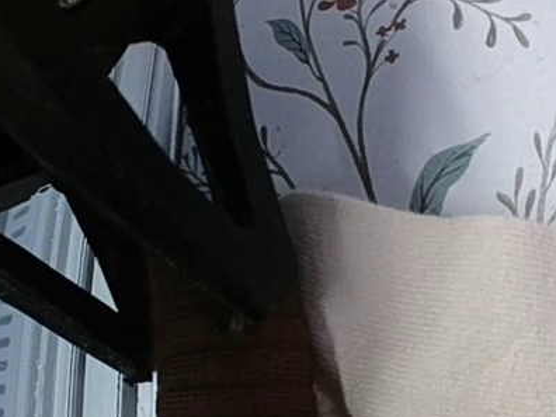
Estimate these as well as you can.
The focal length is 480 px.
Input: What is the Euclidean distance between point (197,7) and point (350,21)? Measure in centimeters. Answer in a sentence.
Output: That's roughly 6.2 centimetres.
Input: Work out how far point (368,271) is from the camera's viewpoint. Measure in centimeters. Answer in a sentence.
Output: It's roughly 9.8 centimetres from the lens.
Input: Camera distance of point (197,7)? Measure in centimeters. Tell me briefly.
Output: Roughly 9.1 centimetres from the viewpoint.
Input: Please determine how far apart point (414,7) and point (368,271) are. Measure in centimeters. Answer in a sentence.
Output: My estimate is 7.8 centimetres.
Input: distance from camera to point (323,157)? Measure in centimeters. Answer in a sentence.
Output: The depth is 12.5 centimetres.
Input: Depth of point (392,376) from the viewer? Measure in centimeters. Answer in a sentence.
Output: Point (392,376) sits about 8.8 centimetres away.
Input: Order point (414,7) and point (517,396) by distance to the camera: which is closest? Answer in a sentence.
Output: That would be point (517,396).
